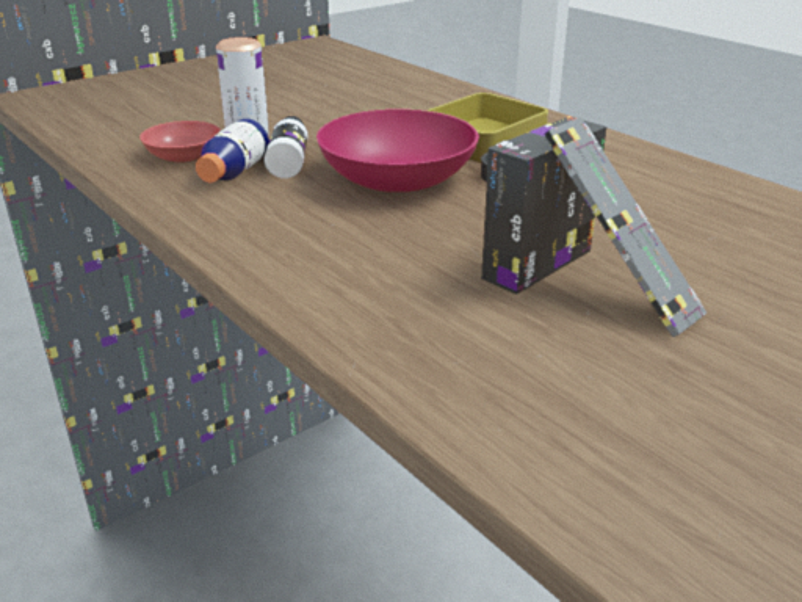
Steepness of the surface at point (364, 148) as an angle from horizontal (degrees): 41 deg
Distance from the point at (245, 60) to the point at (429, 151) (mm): 245 mm
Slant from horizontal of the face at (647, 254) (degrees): 43 deg
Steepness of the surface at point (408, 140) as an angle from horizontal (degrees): 45 deg
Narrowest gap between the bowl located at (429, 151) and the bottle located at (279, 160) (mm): 27 mm
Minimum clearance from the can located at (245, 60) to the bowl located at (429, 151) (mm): 98 mm
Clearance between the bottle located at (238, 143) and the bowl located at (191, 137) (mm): 12 mm
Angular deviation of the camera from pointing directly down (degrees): 59 deg
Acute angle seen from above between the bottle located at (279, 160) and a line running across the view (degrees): 89 deg
